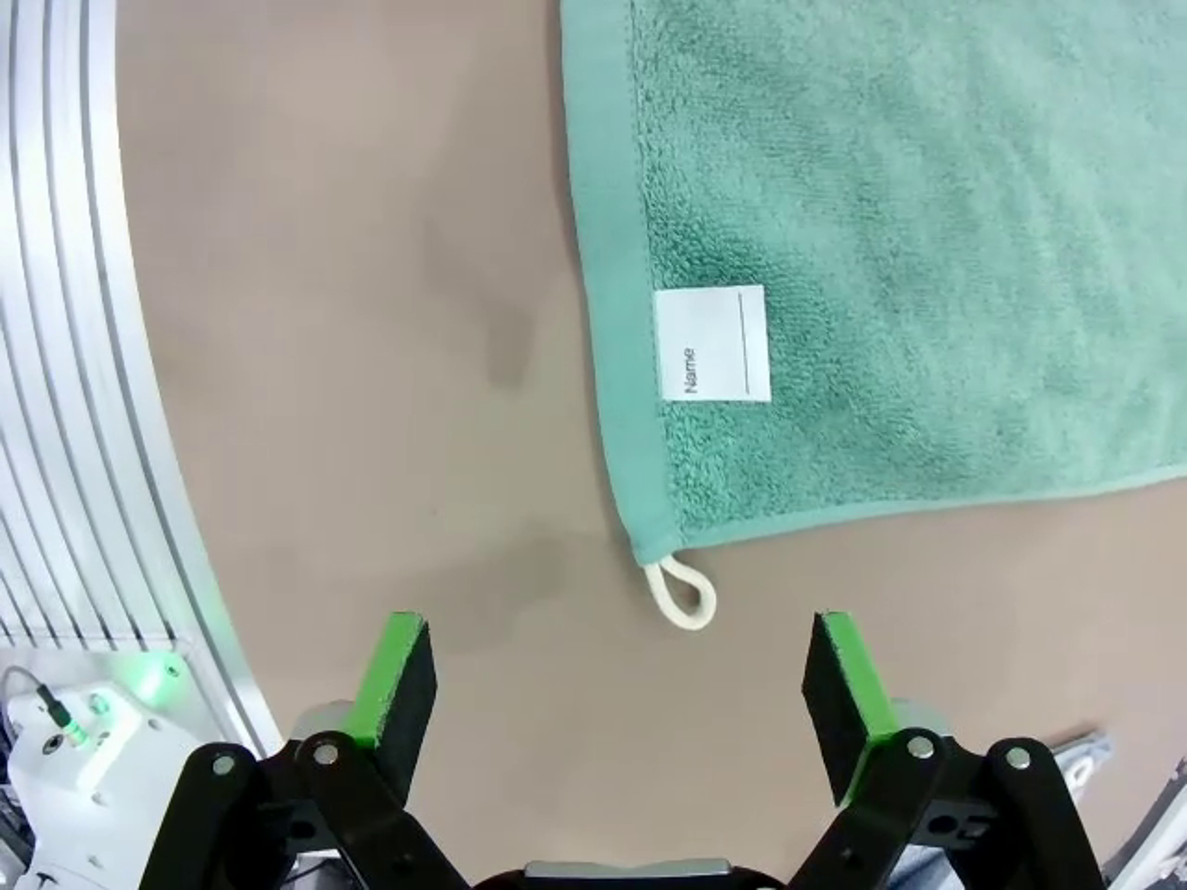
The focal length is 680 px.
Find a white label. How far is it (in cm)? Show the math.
Pixel: (713, 343)
Endpoints: (709, 289), (715, 401)
Apparent size = √((715 - 709)² + (401 - 289)²) = 112 px
True size ≈ 3.3 cm
Depth = focal length · true size / apparent size = 680 · 3.3 / 112 = 20.0 cm
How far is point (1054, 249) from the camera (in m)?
0.187
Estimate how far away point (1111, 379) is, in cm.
20.8
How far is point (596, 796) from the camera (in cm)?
25.8
